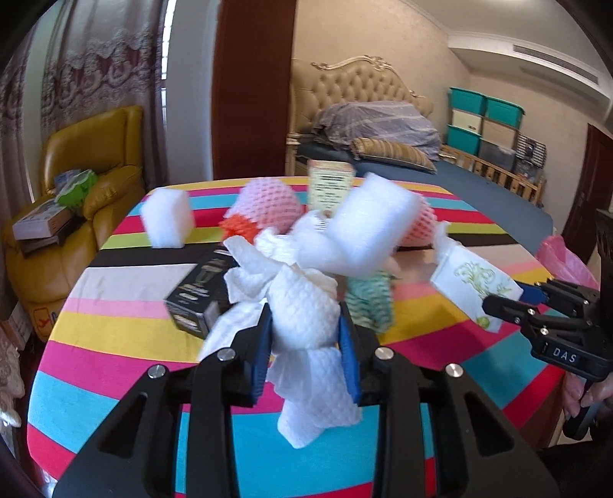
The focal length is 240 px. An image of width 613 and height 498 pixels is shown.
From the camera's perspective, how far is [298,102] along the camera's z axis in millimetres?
1717

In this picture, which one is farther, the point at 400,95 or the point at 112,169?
the point at 400,95

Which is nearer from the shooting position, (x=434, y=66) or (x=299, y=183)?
(x=299, y=183)

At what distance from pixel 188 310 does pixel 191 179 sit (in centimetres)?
151.1

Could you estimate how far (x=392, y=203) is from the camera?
0.507 ft

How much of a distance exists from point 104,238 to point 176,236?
0.765 meters

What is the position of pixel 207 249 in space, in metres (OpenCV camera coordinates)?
(-0.129, -0.002, 0.289)

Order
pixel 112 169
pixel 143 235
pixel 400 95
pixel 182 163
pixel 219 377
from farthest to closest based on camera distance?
pixel 400 95 → pixel 182 163 → pixel 112 169 → pixel 143 235 → pixel 219 377

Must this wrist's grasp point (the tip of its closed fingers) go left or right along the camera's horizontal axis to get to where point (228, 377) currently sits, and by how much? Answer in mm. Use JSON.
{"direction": "left", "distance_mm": 25}

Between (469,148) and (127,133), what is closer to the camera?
(127,133)

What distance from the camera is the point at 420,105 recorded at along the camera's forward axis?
230.2 cm

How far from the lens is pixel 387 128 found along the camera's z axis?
1.653 m

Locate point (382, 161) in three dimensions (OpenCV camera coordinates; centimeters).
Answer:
(47.0, -55.7, 133.9)

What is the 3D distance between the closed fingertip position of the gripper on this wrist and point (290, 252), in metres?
0.050

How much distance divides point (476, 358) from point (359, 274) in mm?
153

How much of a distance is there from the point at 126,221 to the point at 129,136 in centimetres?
120.3

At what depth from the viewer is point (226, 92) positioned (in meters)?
0.593

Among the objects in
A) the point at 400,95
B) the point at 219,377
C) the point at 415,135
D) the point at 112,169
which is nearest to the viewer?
the point at 219,377

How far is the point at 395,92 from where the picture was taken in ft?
6.697

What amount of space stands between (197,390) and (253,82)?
82.2 centimetres

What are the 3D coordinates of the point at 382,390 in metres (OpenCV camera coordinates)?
(0.024, 0.044, 0.062)

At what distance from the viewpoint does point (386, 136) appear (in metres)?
1.658

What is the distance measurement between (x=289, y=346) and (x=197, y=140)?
1533mm

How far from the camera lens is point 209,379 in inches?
2.38

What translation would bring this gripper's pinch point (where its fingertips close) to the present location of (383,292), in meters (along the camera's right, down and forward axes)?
(0.060, -0.003, 0.044)

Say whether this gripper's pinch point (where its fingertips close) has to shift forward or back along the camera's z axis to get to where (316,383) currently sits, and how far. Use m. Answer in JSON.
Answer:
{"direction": "back", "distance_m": 0.046}

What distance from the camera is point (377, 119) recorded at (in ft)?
5.303
